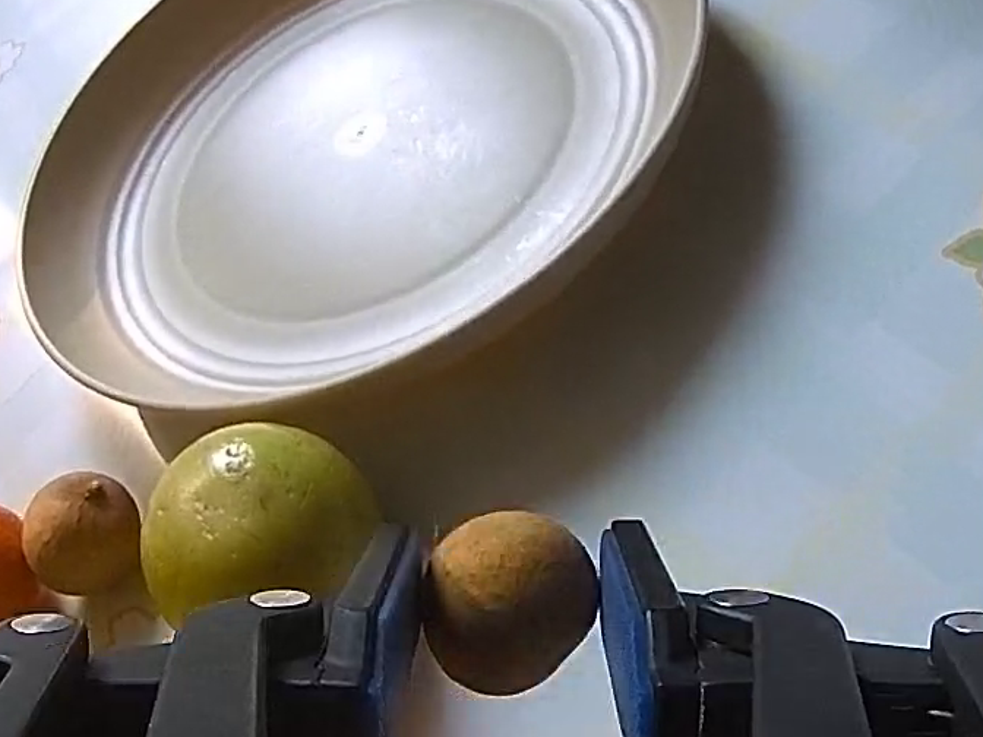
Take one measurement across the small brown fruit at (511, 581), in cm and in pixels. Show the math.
Real size: about 2.3 cm
Edges: (511, 511), (511, 695)
Size in the image = 695 - 511 = 184 px
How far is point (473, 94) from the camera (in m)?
0.286
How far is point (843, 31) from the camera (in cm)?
26.1
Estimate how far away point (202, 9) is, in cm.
33.5
